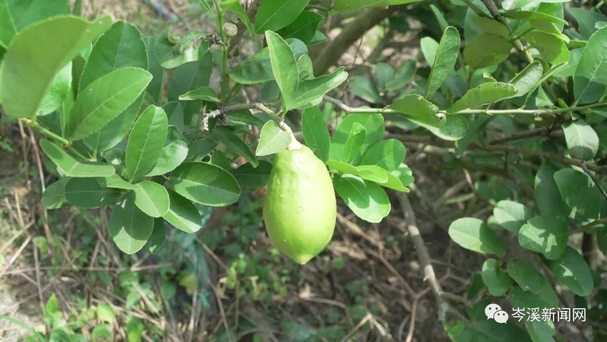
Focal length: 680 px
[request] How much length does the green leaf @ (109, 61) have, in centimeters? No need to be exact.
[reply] 9
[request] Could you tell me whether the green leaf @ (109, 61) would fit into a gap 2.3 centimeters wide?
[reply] No
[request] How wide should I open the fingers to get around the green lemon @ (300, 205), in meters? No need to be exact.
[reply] 0.05
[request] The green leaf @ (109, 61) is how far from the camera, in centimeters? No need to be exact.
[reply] 45
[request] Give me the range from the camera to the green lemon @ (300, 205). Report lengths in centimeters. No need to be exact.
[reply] 49
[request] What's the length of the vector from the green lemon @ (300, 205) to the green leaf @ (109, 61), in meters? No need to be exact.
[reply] 0.17
